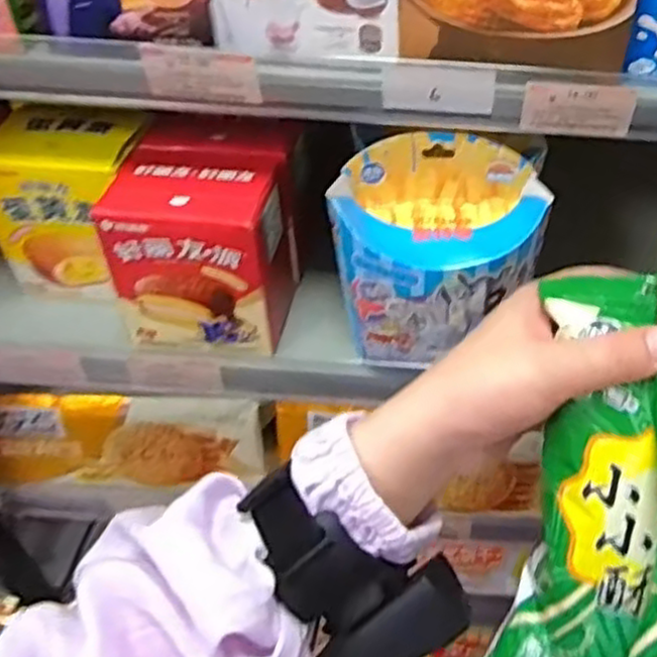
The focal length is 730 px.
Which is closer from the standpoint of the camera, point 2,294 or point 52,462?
point 2,294

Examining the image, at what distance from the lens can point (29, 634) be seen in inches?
12.41

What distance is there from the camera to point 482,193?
15.62 inches

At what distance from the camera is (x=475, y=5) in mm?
314

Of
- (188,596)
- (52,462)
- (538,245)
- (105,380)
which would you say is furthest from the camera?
(52,462)

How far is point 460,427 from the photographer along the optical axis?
0.954ft

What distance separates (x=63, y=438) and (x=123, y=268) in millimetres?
199

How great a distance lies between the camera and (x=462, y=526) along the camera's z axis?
569mm

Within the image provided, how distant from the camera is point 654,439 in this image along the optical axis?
28.2 cm

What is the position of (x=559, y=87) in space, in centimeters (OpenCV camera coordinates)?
(11.2, -11.7, 32.7)

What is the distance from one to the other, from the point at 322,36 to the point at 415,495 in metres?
0.217

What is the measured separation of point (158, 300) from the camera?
0.439 meters

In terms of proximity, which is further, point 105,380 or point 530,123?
point 105,380

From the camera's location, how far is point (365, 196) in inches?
16.18

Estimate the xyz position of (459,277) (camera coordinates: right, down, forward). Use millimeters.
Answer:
(70, -28, 378)

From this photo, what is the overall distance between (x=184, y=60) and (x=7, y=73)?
0.096 meters

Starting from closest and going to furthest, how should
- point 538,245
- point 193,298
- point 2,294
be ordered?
point 538,245, point 193,298, point 2,294

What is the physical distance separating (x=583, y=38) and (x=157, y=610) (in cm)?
30.0

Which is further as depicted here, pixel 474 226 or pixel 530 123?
pixel 474 226

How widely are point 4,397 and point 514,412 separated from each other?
1.328 feet

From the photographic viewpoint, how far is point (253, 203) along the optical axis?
1.299 feet

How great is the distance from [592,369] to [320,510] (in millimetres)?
121

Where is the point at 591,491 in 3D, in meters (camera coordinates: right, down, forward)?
(0.109, 0.066, 0.297)
